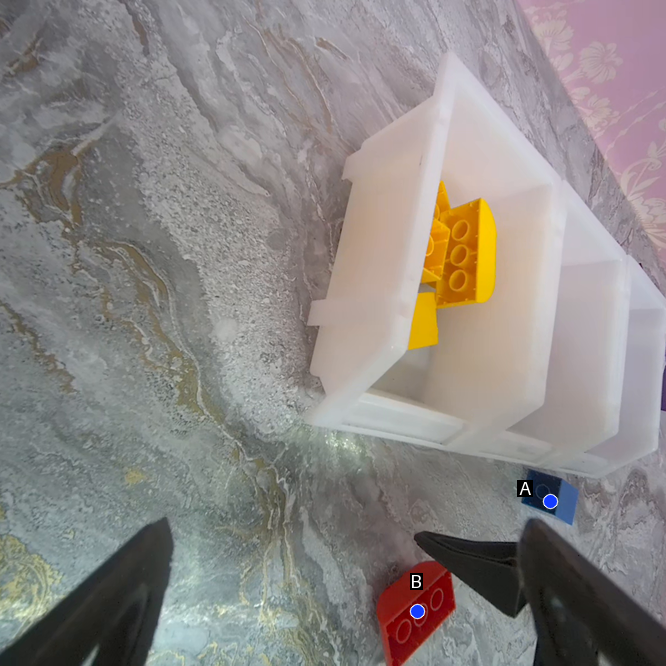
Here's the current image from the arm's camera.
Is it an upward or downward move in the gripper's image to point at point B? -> Needs to go down.
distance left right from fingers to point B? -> About 48mm to the right, I think.
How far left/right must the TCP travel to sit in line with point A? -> From here, 193mm to the right.
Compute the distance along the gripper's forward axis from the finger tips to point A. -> It's 179mm.
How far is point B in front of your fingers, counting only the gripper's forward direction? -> 78mm from the fingertips.
